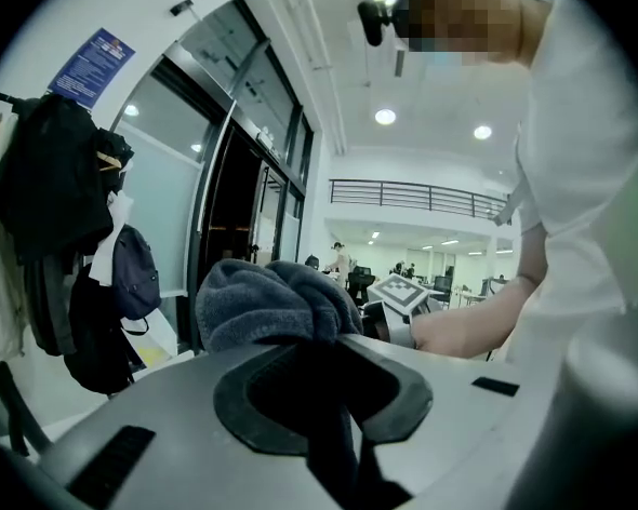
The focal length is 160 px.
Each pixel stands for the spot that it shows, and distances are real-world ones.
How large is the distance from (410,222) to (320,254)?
265.2 cm

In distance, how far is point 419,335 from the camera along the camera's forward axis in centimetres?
15.1

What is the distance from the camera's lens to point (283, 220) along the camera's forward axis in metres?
2.907

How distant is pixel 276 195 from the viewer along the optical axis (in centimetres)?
264.8

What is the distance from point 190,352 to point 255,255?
142.2cm

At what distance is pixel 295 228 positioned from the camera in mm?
3583

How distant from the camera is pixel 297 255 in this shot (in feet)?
11.965

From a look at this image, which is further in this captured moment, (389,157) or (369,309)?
(389,157)

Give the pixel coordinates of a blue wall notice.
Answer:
(91, 66)

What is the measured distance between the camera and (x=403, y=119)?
129.62 inches

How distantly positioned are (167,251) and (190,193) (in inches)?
21.90

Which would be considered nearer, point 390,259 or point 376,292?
point 376,292

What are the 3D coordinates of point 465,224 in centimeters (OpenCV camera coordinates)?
(417.1, -88.0, 372.2)

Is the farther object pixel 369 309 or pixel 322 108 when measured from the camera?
pixel 322 108

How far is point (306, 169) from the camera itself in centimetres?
374.9

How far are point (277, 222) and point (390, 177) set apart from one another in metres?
3.652

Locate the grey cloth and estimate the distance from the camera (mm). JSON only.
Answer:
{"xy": [268, 299], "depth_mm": 90}

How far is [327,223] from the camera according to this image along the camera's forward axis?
490.6cm

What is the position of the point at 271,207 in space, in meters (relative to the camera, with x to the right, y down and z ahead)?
(-0.766, -0.771, 2.557)
